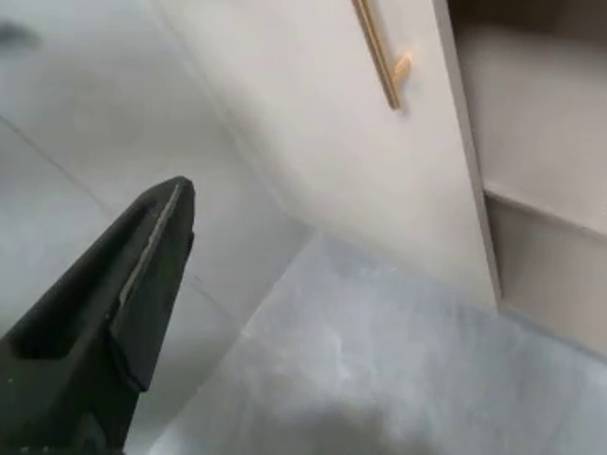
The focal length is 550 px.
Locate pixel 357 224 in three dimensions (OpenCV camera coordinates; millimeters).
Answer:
(80, -4, 785)

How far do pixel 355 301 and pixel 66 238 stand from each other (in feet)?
1.717

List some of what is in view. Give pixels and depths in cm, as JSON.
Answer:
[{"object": "brass handle", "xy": [367, 19], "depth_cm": 35.6}]

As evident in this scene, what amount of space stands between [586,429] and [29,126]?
83.5 centimetres

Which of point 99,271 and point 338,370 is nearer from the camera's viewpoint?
point 99,271

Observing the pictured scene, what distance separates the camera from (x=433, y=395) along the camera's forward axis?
88.7cm

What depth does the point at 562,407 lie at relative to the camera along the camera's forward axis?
31.66 inches

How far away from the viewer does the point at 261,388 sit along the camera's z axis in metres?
1.020

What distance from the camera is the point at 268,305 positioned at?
1103mm

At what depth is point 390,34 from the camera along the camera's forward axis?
38.0 centimetres

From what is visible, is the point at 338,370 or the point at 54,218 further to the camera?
the point at 338,370

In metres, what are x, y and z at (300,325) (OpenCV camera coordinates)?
(-0.002, 0.185, 1.052)

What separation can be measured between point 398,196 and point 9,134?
0.415 m

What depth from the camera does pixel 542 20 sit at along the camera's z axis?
593 mm

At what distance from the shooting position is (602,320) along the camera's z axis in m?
0.694

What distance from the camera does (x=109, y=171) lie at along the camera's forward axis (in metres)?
0.690

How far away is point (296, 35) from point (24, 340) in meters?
0.426

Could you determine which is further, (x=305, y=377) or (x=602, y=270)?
(x=305, y=377)
